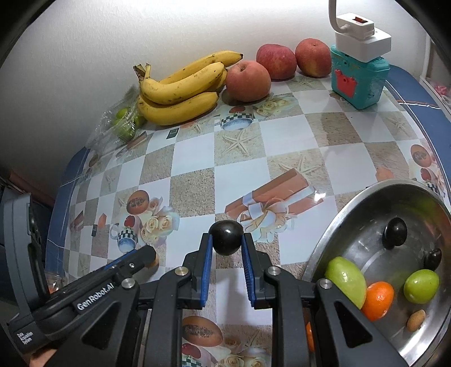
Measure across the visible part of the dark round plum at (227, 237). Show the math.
Actual span ≈ 2.7 cm
Edges: (222, 220), (233, 253)
Span in pixels = √((233 − 222)² + (253 − 220)²) = 35 px
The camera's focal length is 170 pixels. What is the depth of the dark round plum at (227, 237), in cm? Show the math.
Distance = focal length × actual span ÷ span in pixels = 170 × 2.7 ÷ 35 = 13.1 cm
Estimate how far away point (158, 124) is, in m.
0.29
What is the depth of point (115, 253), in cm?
22.7
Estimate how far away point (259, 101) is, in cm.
24.6
